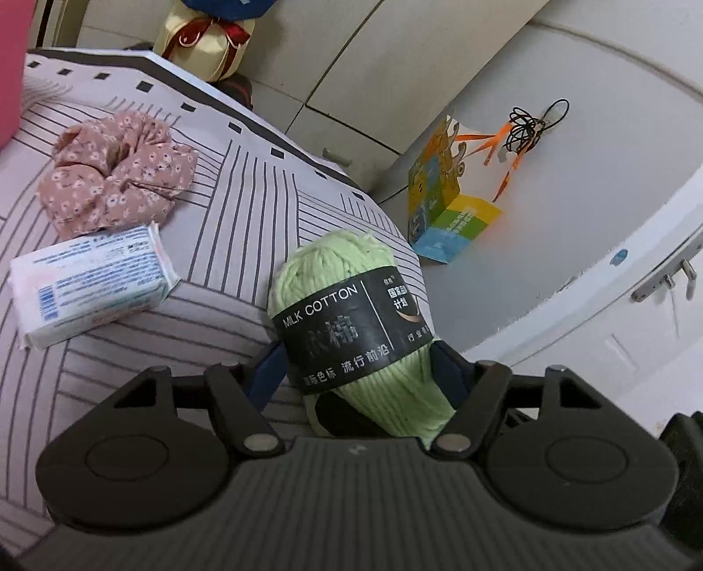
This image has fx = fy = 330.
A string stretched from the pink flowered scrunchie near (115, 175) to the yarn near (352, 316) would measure 14.2 centimetres.
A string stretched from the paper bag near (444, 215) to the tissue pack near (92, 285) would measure 56.3 centimetres.
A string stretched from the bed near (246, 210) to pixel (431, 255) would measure 52.2 centimetres.
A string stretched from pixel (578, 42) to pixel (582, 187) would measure 45.8 centimetres.
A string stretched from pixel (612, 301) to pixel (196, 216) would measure 66.6 centimetres.
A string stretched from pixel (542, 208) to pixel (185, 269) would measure 58.8 centimetres.
